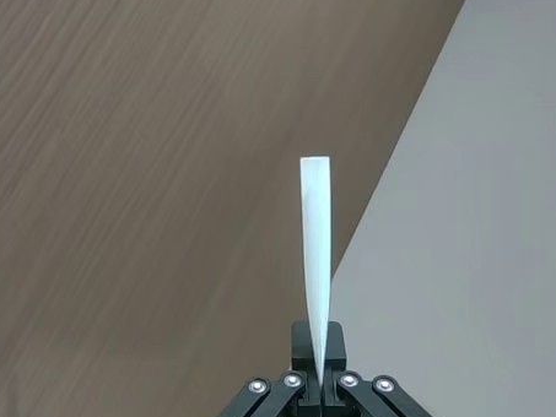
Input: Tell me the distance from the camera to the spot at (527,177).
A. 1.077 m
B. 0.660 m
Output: B
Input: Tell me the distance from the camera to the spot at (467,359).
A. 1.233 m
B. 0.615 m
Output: B
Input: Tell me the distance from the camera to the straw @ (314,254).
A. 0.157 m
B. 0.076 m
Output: A
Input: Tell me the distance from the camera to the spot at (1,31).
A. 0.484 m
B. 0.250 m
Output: B
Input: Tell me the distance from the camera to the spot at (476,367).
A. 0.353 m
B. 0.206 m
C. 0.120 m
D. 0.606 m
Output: D
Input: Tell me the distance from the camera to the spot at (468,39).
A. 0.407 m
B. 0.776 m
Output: B
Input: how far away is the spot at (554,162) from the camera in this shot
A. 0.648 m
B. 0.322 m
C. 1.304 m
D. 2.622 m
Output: A
